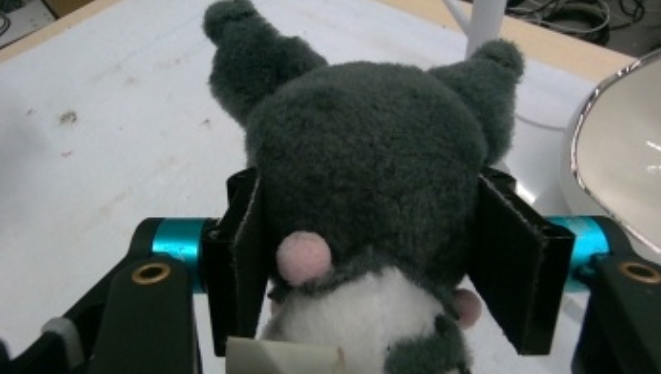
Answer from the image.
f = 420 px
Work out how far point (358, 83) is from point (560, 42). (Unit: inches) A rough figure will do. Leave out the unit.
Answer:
17
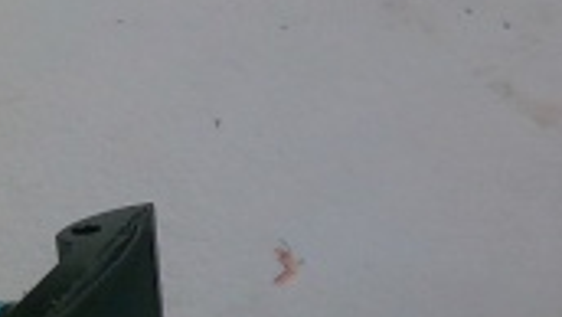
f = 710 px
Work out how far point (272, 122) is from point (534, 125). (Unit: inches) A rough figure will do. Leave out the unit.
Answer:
3
